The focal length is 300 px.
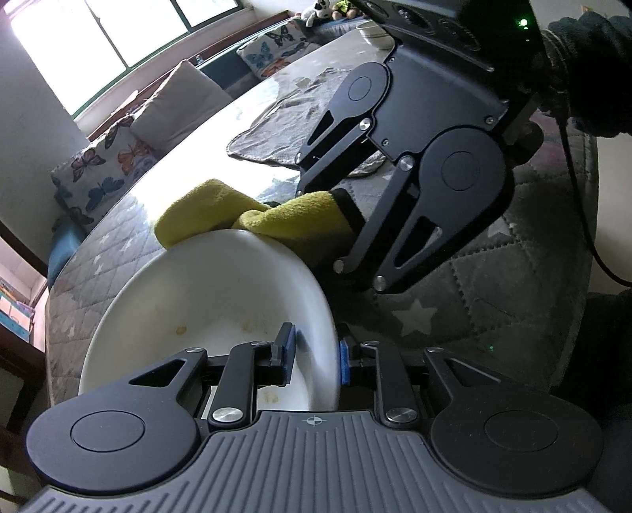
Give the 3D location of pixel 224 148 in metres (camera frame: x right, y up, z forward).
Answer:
(-0.144, 0.178, 0.432)

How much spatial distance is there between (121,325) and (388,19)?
274 mm

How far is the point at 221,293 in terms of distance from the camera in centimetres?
20.8

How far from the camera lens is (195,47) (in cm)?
197.3

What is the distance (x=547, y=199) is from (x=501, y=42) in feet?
0.529

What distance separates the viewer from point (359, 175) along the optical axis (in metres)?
0.261

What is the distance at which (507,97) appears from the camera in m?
0.091

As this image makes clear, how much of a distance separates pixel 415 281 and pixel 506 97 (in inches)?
3.72

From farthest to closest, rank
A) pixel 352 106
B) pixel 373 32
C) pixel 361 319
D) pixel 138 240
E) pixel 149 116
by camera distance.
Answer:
1. pixel 149 116
2. pixel 373 32
3. pixel 138 240
4. pixel 361 319
5. pixel 352 106

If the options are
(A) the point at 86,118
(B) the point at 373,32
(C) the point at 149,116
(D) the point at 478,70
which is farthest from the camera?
(A) the point at 86,118

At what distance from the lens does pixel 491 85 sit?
0.301ft

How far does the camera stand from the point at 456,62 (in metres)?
0.100

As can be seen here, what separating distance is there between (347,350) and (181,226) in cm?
16.8

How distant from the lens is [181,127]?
148.3 centimetres

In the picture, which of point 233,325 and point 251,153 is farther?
point 251,153

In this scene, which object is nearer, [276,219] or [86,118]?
[276,219]

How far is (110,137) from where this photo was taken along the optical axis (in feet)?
4.074

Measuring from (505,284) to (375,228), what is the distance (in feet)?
0.310

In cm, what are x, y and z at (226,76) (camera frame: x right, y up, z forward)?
(-60.1, 125.8, 167.3)

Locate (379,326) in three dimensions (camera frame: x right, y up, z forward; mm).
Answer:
(39, -40, 173)

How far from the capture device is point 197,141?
52.0cm

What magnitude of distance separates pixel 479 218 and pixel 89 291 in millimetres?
479

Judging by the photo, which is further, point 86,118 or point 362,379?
point 86,118
